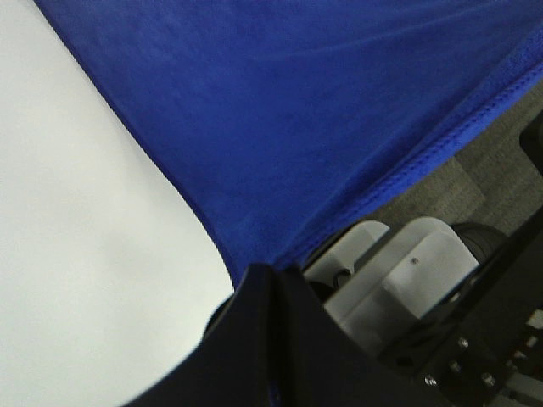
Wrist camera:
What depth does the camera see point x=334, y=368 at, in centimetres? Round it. 7cm.
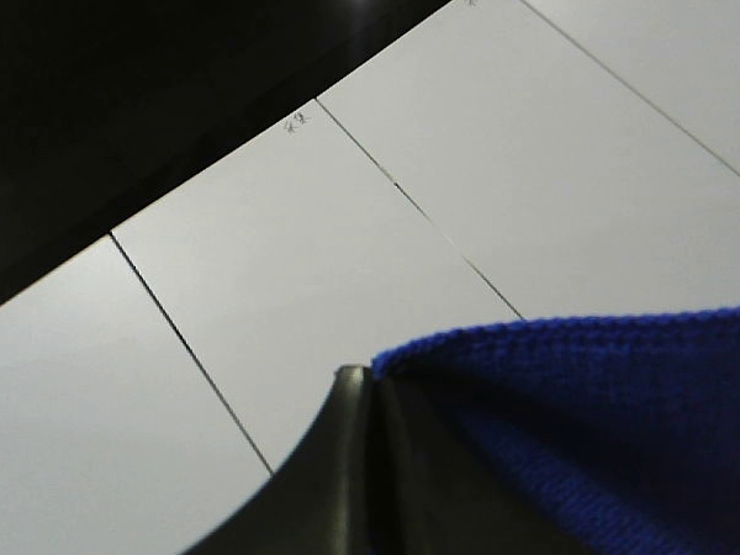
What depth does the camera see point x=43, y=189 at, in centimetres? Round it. 220cm.
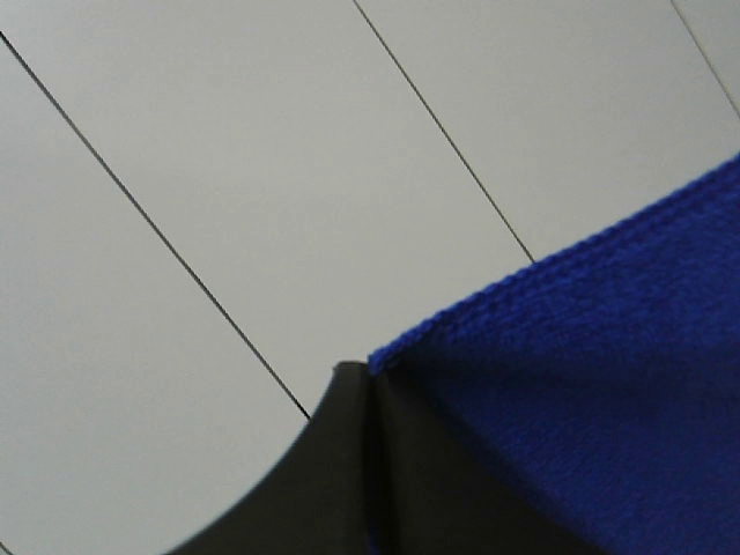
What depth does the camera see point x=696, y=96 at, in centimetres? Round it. 78cm.
